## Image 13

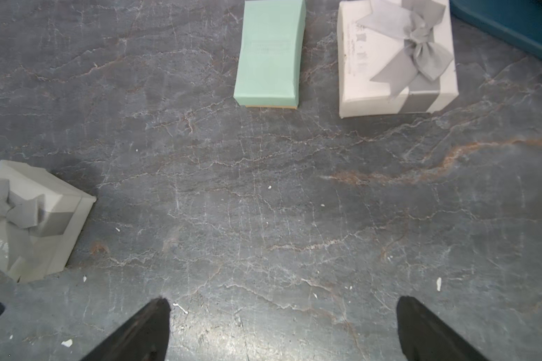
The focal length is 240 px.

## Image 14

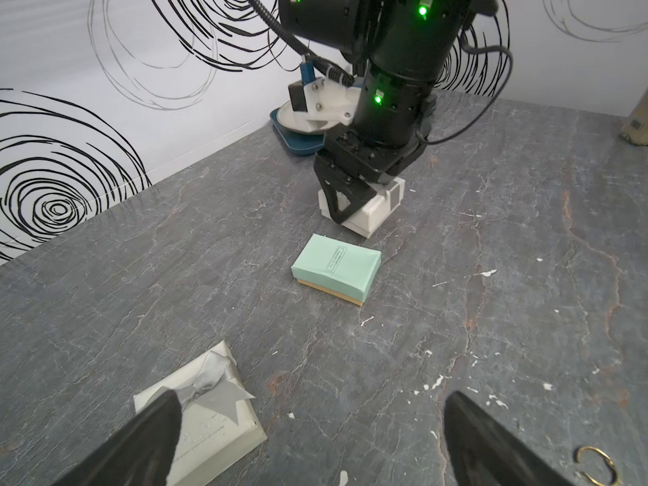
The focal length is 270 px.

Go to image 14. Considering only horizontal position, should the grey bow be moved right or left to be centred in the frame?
right
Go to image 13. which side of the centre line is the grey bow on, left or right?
right
